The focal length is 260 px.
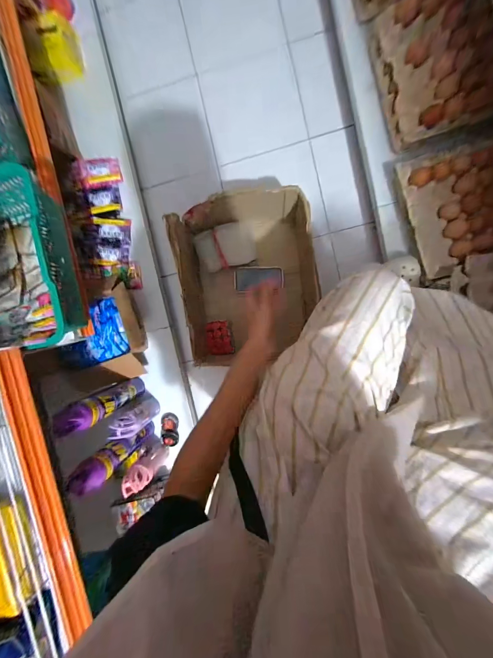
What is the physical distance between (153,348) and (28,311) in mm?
346

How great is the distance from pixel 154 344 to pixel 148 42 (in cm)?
116.2

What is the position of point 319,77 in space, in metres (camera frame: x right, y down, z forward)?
(0.219, -0.754, 0.790)

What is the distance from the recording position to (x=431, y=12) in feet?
1.898

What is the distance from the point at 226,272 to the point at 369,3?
29.11 inches

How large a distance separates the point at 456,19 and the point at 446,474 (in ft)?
3.005

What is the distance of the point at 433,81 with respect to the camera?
1.970 ft

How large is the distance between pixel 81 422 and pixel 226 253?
56.7cm

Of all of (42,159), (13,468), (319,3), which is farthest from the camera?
(319,3)

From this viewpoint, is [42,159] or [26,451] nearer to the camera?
[26,451]

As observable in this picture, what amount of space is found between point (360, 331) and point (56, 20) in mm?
1121

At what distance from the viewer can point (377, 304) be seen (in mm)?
387

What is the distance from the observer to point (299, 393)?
0.369 meters

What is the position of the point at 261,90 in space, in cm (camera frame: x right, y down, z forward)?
(4.7, -74.8, 82.5)

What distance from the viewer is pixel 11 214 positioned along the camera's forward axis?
51.8cm

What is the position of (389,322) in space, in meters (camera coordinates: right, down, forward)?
(0.211, -0.010, 0.389)

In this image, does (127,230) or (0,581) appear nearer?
(0,581)

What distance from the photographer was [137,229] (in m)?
0.796

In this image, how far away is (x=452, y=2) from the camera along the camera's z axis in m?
0.565

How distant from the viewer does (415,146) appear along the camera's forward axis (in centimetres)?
67.7

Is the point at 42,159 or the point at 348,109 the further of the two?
the point at 348,109

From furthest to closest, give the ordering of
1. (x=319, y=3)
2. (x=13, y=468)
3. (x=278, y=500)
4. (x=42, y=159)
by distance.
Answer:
(x=319, y=3) → (x=42, y=159) → (x=13, y=468) → (x=278, y=500)

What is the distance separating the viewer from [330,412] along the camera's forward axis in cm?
35.9
